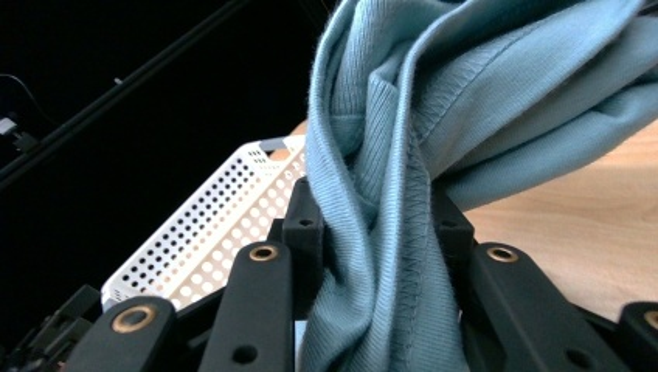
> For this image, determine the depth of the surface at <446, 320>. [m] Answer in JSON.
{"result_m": 0.069}
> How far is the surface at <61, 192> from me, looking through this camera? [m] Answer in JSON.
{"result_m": 0.984}
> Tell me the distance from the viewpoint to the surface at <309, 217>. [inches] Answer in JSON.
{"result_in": 3.2}
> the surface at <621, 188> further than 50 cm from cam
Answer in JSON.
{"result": false}
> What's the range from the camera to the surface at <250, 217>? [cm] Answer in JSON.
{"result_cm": 37.1}
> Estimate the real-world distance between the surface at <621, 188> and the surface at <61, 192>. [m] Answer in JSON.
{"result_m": 1.241}
